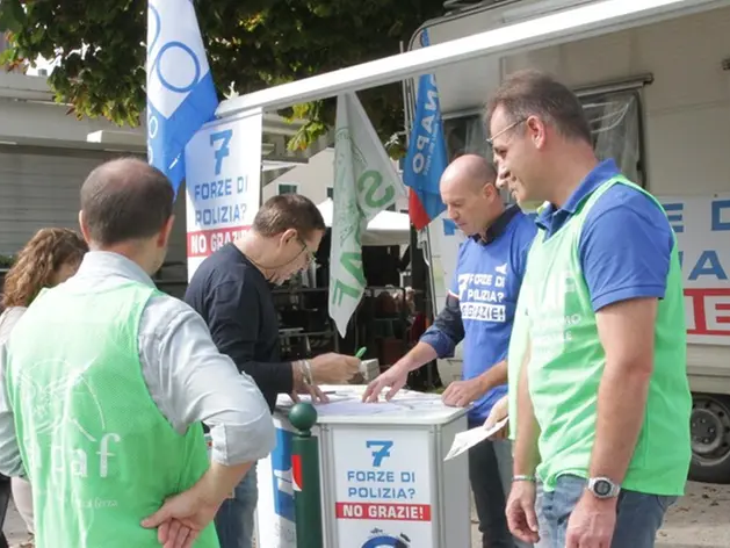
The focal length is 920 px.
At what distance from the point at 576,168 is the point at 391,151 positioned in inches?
327

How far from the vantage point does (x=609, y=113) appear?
574 centimetres

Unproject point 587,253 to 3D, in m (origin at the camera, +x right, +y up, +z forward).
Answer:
(0.47, 0.04, 1.93)

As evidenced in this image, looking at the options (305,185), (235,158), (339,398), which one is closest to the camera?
(339,398)

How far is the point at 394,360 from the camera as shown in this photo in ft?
40.6

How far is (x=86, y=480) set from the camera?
77.2 inches

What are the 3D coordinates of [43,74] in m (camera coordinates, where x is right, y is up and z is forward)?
(-4.55, 2.82, 13.27)

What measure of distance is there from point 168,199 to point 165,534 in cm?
73

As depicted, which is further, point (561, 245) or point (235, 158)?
point (235, 158)

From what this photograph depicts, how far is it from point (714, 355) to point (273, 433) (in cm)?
413

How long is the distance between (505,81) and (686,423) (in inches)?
36.5

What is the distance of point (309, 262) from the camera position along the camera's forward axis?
373 cm

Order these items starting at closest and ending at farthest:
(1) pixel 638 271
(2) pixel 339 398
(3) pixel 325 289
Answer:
(1) pixel 638 271 < (2) pixel 339 398 < (3) pixel 325 289

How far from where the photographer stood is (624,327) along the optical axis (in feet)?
6.05

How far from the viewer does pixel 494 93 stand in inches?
88.6

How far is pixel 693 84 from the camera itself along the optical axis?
535 cm

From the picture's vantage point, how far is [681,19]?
5354 mm

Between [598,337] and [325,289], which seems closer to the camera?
[598,337]

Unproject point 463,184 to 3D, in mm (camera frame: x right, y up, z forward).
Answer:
(368, 336, 3407)

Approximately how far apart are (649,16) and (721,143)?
2448 millimetres

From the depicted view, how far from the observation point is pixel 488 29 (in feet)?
19.8

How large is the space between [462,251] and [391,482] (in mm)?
926

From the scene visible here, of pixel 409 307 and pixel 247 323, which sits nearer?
pixel 247 323
